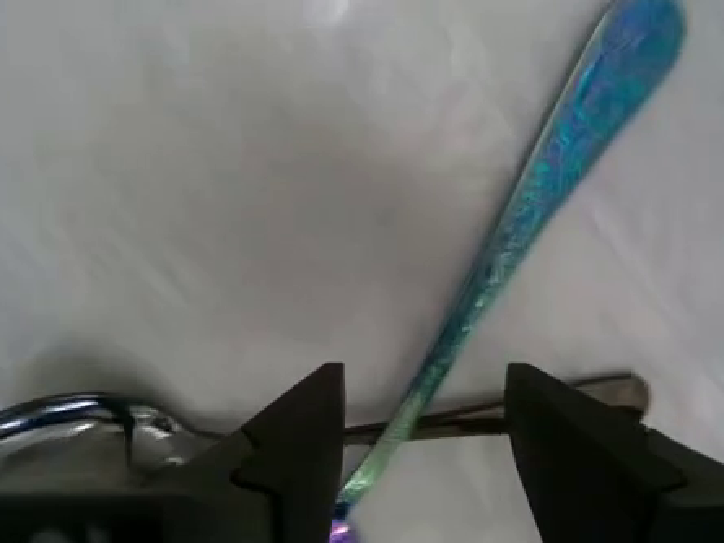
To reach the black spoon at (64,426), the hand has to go left.
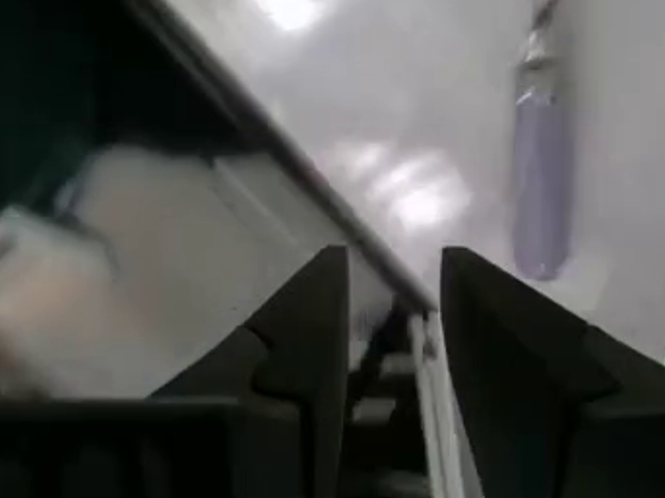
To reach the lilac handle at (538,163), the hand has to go right.
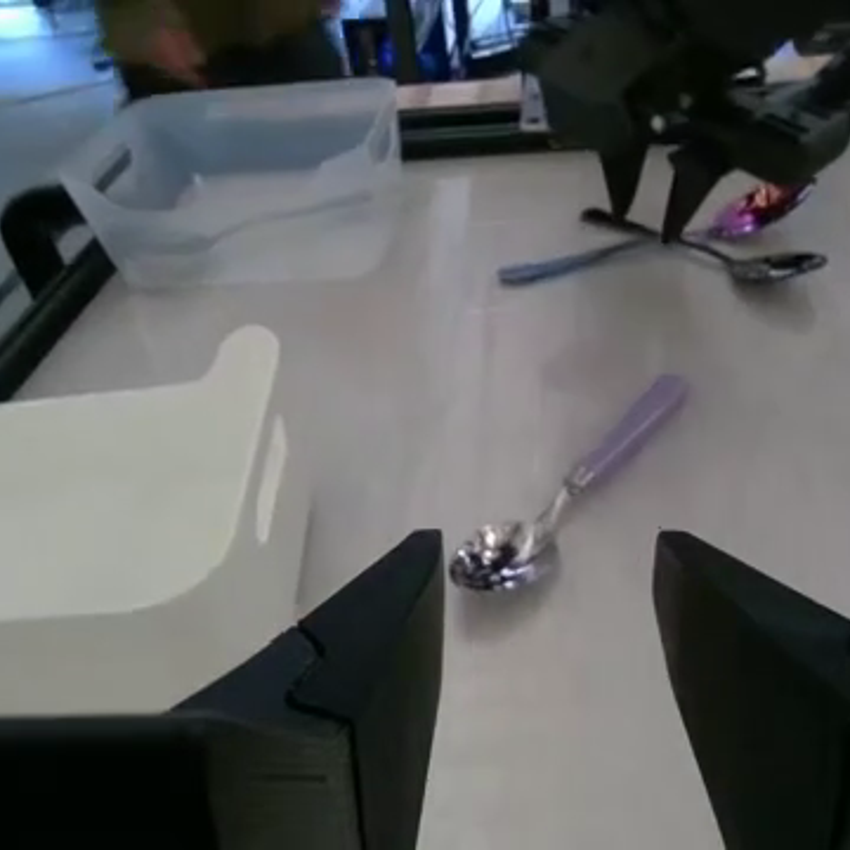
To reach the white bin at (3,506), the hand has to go left.
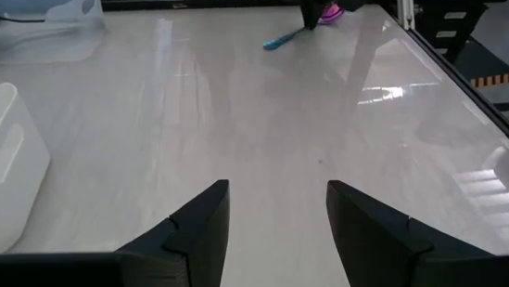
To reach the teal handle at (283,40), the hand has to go right.
